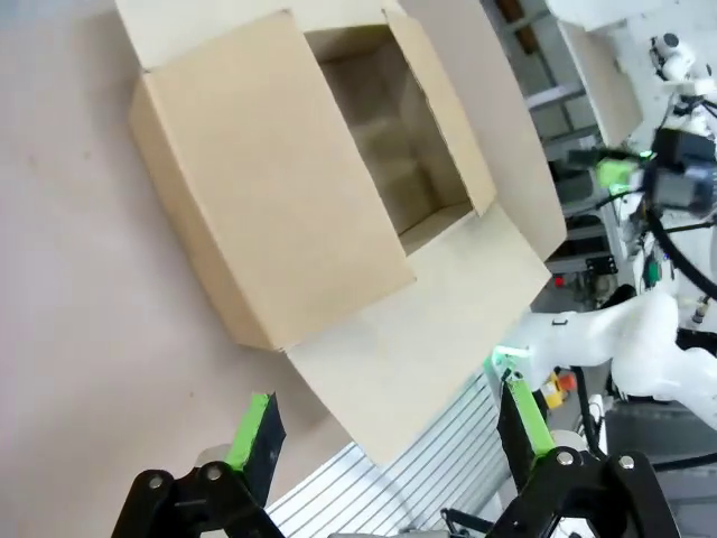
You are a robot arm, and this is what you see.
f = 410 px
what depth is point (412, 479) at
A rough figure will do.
about 69cm
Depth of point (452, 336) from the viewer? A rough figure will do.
about 40cm
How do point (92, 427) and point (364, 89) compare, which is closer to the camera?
point (92, 427)
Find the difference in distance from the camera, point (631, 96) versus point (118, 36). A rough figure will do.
about 153cm
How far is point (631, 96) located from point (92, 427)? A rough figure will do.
about 270cm
